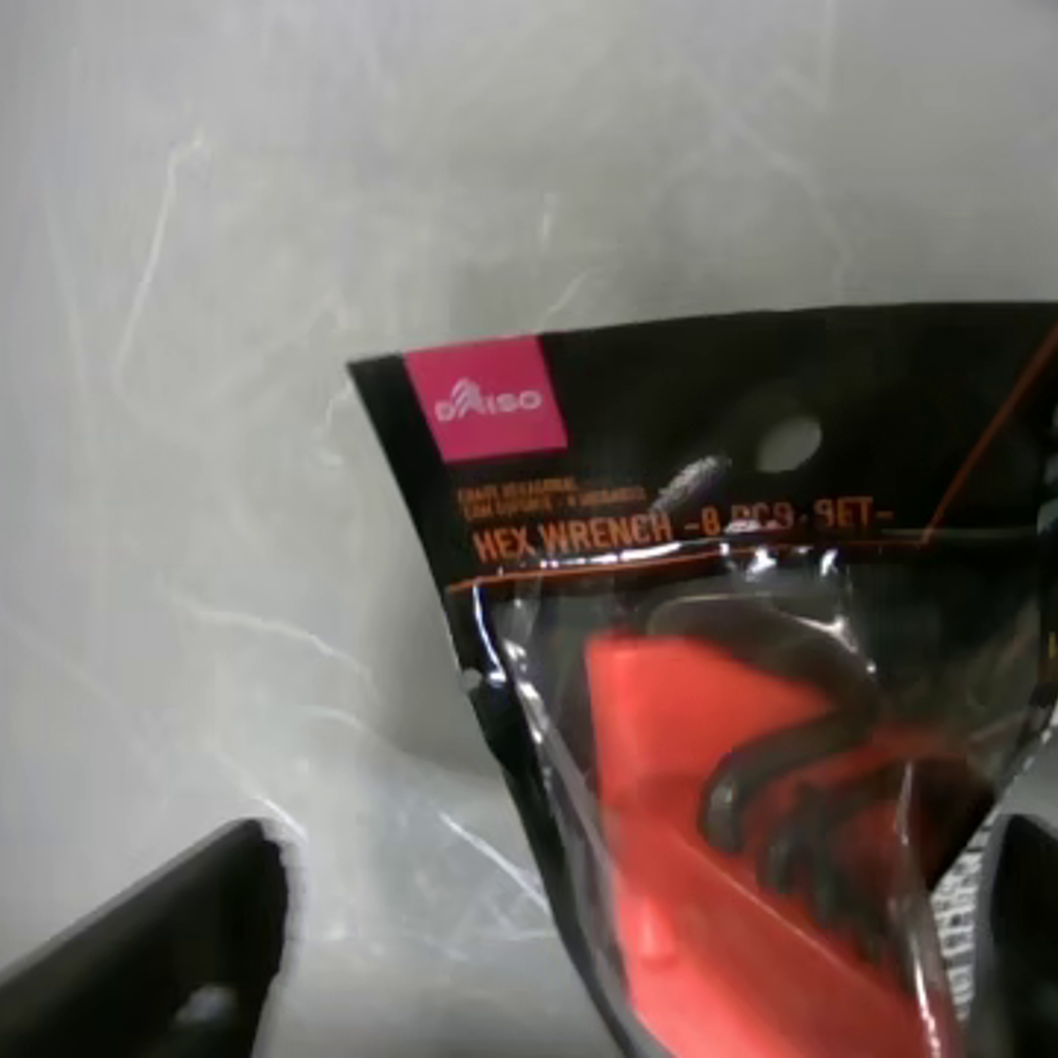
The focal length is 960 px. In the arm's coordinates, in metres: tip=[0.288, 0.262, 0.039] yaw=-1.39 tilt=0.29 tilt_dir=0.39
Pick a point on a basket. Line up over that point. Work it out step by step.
Basket: pixel (22, 412)
Going straight down, the gripper lands at: (629, 869)
Gap right in the picture ≈ -0.074 m
Gap up in the picture ≈ 0.043 m
Picture right, in the arm's axes = (cos(yaw), sin(yaw)) = (cos(-1.39), sin(-1.39)) = (0.180, -0.984)
Picture up, in the arm's axes = (-sin(yaw), cos(yaw)) = (0.984, 0.180)
Move = gap right × picture right + gap up × picture up = -0.074 × (0.180, -0.984) + 0.043 × (0.984, 0.180) = (0.029, 0.081) m
Goal = tip + move = (0.288, 0.262) + (0.029, 0.081) = (0.317, 0.343) m
Distance to move = √(0.029² + 0.081²) = 0.086 m
Already lined up (within 0.02 m)? 0.086 ≥ 0.02, so no
